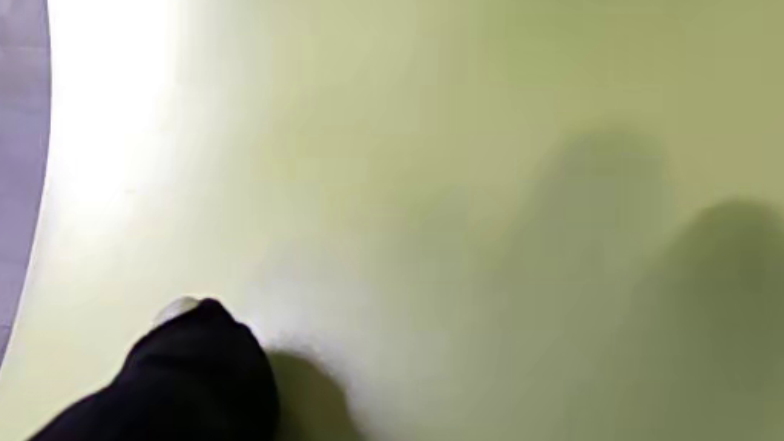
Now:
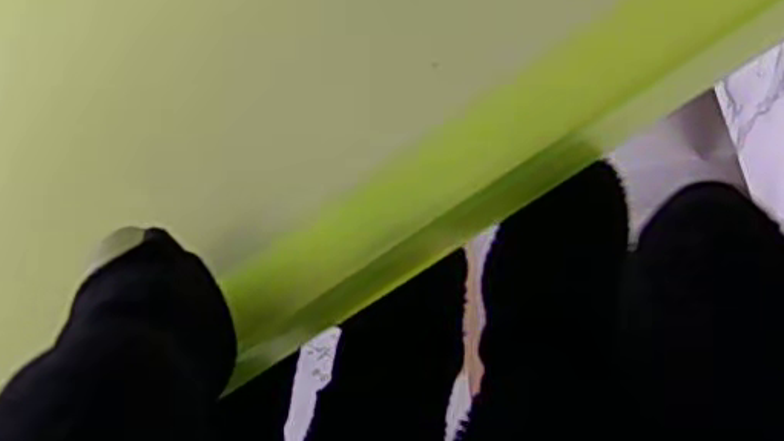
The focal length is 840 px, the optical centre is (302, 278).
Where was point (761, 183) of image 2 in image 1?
hidden
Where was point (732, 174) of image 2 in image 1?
hidden
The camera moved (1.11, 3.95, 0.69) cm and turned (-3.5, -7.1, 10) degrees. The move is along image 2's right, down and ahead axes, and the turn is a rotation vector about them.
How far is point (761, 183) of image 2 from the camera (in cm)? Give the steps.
Match in image 1: hidden, so can't triangulate
Depth ≈ 52.4 cm
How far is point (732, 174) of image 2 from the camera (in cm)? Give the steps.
Match in image 1: hidden, so can't triangulate
Depth ≈ 60.0 cm
